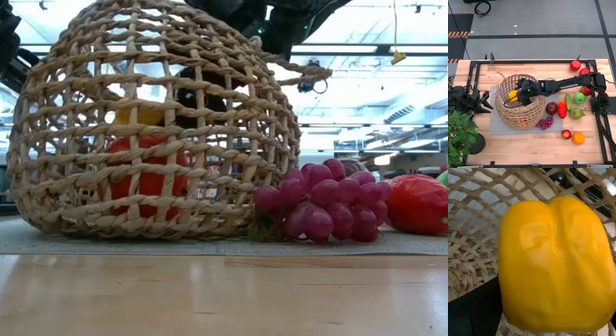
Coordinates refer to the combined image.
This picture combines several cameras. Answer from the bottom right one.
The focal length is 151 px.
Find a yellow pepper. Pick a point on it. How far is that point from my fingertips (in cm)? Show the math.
Where the fingertips would meet: at (555, 278), depth ≈ 10.9 cm
Yellow pepper: at (558, 256), depth ≈ 7.4 cm
Forward = object depth - fingertip depth = 7.4 - 10.9 = -3.5 cm
Right of the fingertips ≈ -0.2 cm
Down from the fingertips ≈ -1.6 cm
Straight-line distance = sqrt(forward^2 + right^2 + down^2) = sqrt((-3.5)^2 + (-0.2)^2 + (-1.6)^2) = 3.9 cm
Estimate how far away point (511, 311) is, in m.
0.077
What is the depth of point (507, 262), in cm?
7.4
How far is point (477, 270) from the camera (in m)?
0.201
